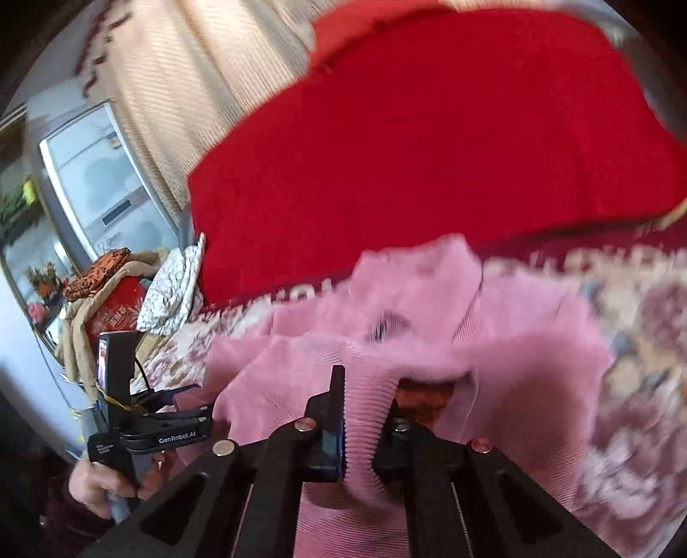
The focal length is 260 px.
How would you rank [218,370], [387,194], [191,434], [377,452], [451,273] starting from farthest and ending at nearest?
[387,194] → [218,370] → [451,273] → [191,434] → [377,452]

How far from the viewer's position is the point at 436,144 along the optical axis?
1.238 ft

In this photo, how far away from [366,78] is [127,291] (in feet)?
3.170

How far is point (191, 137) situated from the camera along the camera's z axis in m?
0.854

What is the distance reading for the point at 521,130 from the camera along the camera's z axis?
0.288 m

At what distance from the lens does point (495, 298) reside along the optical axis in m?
0.192

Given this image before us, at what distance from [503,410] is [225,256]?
75.6 centimetres

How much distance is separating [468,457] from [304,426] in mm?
54

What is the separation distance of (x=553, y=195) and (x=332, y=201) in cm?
40.4

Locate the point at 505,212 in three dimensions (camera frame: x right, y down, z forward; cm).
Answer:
(23.7, -13.6, 33.1)

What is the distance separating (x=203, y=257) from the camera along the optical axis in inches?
30.24

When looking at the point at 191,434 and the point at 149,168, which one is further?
the point at 149,168

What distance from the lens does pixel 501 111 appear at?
29.8 centimetres

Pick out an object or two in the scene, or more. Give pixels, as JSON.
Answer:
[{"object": "beige curtain", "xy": [180, 86]}, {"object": "silver appliance", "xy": [103, 189]}]

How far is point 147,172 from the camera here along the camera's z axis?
38.58 inches

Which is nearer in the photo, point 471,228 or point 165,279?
point 471,228

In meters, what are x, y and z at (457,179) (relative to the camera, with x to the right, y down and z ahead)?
(0.176, -0.199, 0.367)

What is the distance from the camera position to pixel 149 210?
40.70 inches
